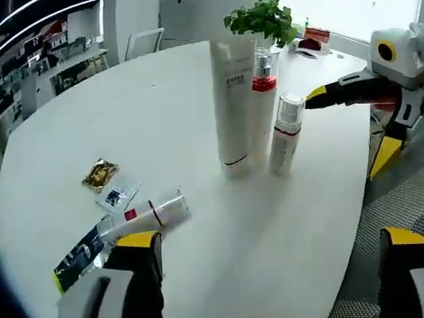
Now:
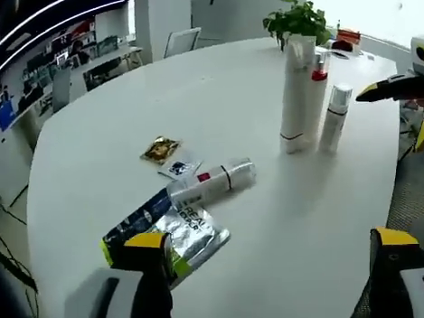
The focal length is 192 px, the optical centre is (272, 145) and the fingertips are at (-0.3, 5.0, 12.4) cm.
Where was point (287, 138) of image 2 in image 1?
[227, 164]
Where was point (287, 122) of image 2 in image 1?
[224, 145]
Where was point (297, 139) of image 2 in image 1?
[241, 163]
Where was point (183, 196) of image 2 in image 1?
[110, 236]
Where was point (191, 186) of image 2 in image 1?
[118, 225]
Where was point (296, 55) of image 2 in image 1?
[223, 61]
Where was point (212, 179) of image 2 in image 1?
[139, 217]
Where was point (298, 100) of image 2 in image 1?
[237, 119]
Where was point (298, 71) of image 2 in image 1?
[232, 82]
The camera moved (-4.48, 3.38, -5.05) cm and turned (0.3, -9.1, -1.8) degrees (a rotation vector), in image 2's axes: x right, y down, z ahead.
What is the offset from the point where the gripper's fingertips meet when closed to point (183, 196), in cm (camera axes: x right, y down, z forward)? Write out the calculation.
In image 1: (110, 236)
Lens distortion: too large to triangulate
Depth ≈ 21.1 cm
Right of the camera ≈ -10.9 cm
Down from the camera ≈ 6.2 cm
From the fingertips = (right, down, depth) - fingertips = (-10.9, 6.2, 21.1) - (-0.3, 5.0, 12.4) = (-10.6, 1.2, 8.7) cm
Between the fingers? no
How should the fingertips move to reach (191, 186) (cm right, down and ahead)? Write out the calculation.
In image 1: (118, 225)
Lens distortion: too large to triangulate
Depth ≈ 21.9 cm
Right of the camera ≈ -10.0 cm
Down from the camera ≈ 5.1 cm
From the fingertips = (right, down, depth) - fingertips = (-10.0, 5.1, 21.9) - (-0.3, 5.0, 12.4) = (-9.7, 0.1, 9.5) cm
Between the fingers? no
